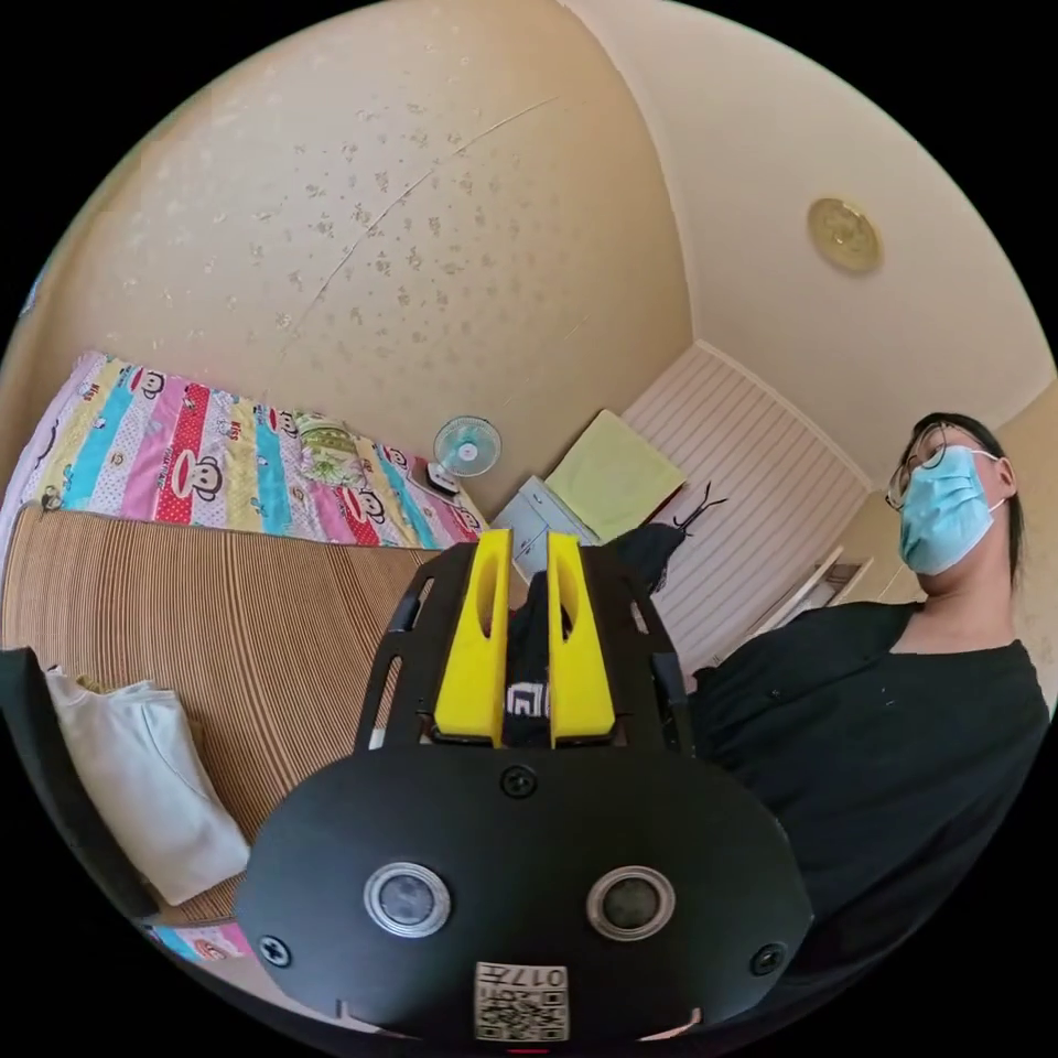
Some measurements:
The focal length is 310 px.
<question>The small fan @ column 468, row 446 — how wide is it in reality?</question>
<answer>Looks like 358 millimeters.</answer>
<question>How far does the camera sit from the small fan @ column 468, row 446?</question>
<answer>The depth is 1583 millimeters.</answer>
